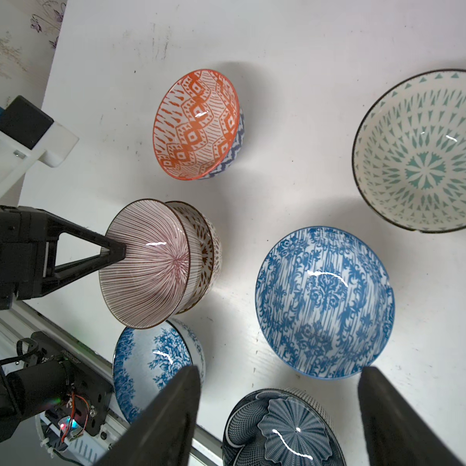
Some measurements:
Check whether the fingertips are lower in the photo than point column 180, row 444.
No.

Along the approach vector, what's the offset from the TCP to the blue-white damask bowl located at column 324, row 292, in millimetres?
149 mm.

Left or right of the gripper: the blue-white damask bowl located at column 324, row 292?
Right, that's it.

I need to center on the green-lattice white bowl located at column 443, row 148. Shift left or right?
Confirmed: right.

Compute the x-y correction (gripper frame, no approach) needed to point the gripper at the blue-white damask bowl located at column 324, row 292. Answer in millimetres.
You'd move 50 mm right and 81 mm down.

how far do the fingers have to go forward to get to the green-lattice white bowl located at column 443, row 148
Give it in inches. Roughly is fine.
Around 7 in to go.

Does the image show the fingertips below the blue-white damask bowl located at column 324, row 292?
Yes.

